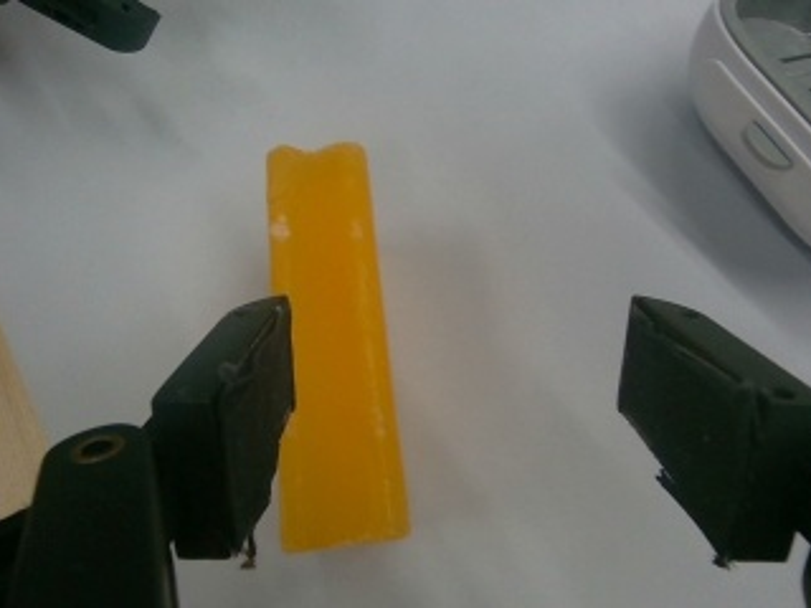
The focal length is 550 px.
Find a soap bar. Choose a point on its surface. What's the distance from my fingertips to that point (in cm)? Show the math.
Where the fingertips would meet: at (455, 346), depth ≈ 11.2 cm
Soap bar: at (343, 505), depth ≈ 12.3 cm
Forward = object depth - fingertip depth = 12.3 - 11.2 = 1.1 cm
Right of the fingertips ≈ -2.4 cm
Down from the fingertips ≈ 3.6 cm
Distance = sqrt(forward^2 + right^2 + down^2) = sqrt(1.1^2 + (-2.4)^2 + 3.6^2) = 4.5 cm
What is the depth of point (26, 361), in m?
0.197
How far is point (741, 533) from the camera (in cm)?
7.1
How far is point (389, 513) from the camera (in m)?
0.123
